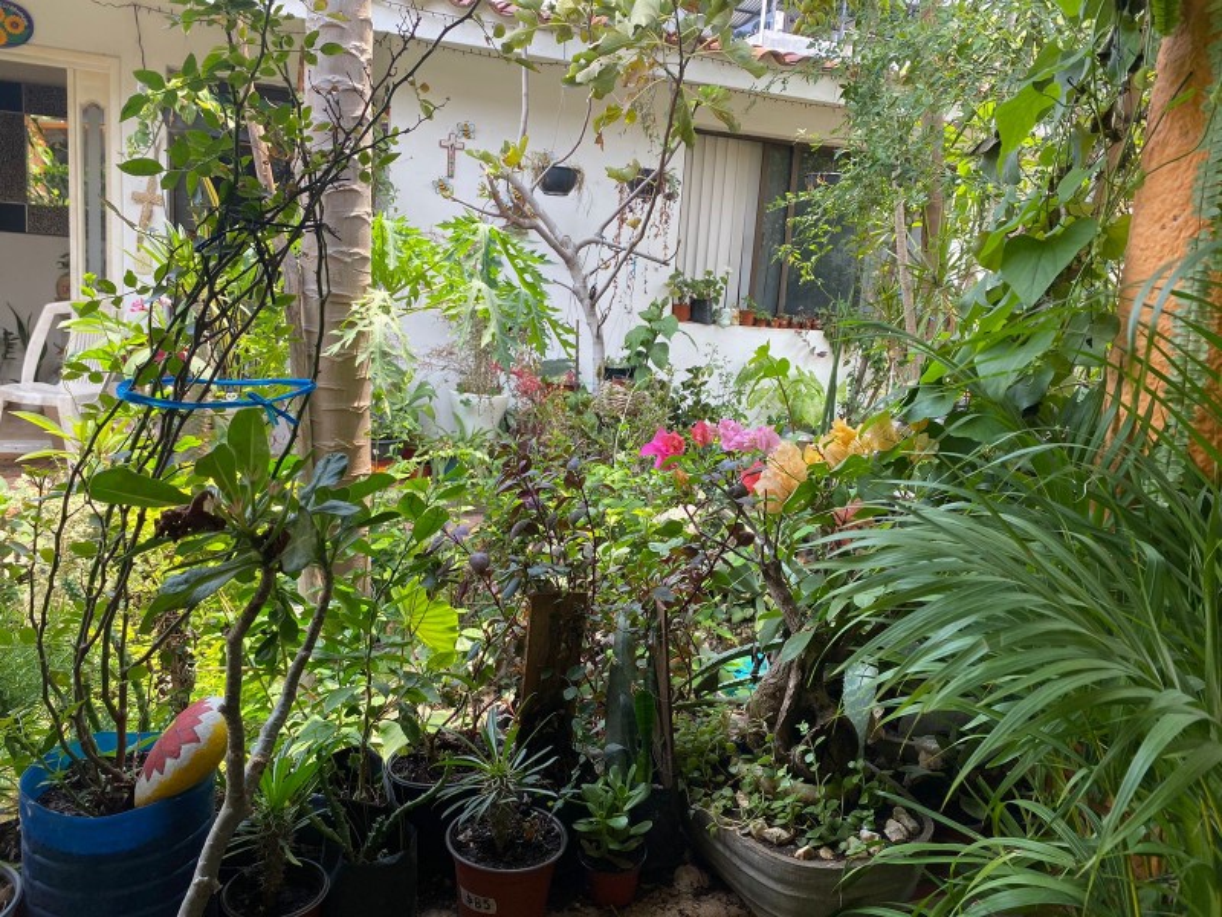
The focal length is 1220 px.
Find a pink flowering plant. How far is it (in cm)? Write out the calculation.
Position in the image: (787, 552)
Opposite edges: (766, 427), (814, 775)
Size in the image = √((814 - 766)² + (775 - 427)²) = 351 px
Actual size ≈ 55.8 cm
Depth = focal length · actual size / size in the image = 1220 · 55.8 / 351 = 193.9 cm
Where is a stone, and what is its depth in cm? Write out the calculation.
Position in the image: (184, 752)
Opposite edges: (138, 807), (222, 702)
Size in the image = √((222 - 138)² + (807 - 702)²) = 134 px
Actual size ≈ 17.4 cm
Depth = focal length · actual size / size in the image = 1220 · 17.4 / 134 = 158.4 cm
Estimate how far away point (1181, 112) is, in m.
1.573
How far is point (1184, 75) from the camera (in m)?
1.564
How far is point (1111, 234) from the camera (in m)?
1.714
